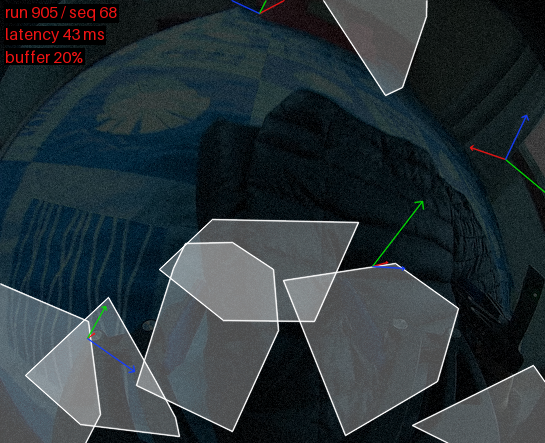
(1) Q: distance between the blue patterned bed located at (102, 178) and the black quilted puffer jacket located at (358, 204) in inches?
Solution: 8.0
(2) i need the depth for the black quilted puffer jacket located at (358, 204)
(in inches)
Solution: 5.5
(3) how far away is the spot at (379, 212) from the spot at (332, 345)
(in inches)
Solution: 4.0
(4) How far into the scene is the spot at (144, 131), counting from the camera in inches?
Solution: 6.1
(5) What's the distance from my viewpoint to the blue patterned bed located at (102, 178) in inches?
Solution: 4.9
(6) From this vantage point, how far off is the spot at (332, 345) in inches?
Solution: 3.8
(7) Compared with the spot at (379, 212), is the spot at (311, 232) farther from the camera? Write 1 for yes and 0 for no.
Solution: 0
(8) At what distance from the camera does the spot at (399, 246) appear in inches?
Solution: 5.4
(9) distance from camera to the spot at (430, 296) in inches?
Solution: 5.3
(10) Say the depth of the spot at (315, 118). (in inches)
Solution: 6.3
